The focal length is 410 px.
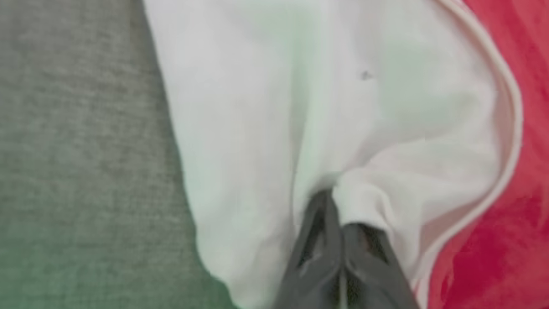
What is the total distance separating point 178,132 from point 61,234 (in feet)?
0.089

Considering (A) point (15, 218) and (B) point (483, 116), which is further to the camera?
(B) point (483, 116)

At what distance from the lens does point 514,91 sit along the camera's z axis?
0.131 metres

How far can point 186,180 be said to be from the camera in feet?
0.290

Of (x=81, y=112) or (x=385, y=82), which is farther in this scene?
(x=385, y=82)

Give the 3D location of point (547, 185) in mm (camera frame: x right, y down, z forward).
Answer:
(97, 11, 135)

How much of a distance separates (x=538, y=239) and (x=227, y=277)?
101mm

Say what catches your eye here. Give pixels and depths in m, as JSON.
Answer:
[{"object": "white shoulder panel", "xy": [344, 201], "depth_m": 0.089}]

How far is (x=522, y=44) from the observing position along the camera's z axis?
14.7 cm

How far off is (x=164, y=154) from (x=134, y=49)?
0.071 ft

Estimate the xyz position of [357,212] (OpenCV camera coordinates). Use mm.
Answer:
(17, 12, 86)

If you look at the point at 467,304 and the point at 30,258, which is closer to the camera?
the point at 30,258

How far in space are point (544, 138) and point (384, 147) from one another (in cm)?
8.3

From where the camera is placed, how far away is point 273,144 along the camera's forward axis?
0.093 meters

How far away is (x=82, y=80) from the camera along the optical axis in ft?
0.272

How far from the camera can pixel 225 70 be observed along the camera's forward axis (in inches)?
3.53

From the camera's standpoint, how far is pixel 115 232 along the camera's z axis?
84mm

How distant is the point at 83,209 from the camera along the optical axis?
0.267 feet
